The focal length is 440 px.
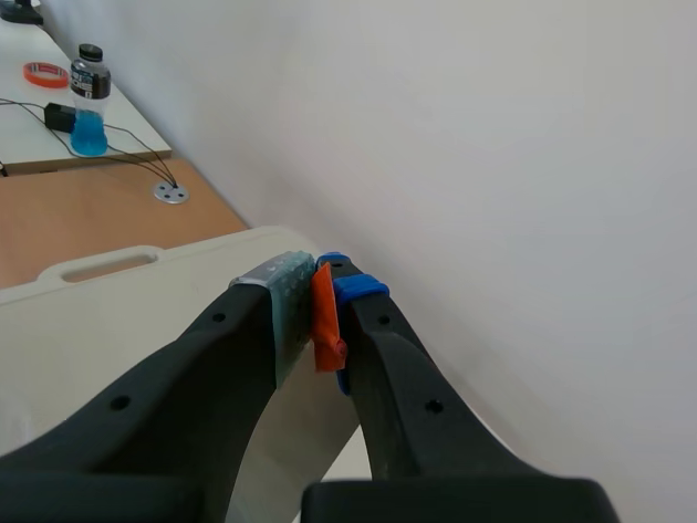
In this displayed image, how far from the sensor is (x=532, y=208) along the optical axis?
1.831 feet

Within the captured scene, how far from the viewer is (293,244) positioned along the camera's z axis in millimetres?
633

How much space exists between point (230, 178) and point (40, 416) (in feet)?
2.23

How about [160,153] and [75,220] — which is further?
[160,153]

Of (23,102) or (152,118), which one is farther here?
(152,118)

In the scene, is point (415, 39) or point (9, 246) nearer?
point (415, 39)

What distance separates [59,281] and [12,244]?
14.57 inches

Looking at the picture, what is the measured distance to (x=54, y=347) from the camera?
402 mm

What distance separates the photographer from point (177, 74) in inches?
38.85

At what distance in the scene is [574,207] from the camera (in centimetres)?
52.5

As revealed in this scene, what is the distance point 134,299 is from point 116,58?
972mm

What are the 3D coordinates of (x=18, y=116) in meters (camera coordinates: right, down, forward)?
(-0.701, -0.308, 0.918)

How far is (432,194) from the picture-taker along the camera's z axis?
648 mm

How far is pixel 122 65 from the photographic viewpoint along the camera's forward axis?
1135 millimetres

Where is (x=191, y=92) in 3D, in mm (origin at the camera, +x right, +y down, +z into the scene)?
(-352, -381, 971)

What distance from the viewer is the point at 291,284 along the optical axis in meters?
0.11

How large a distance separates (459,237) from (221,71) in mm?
602
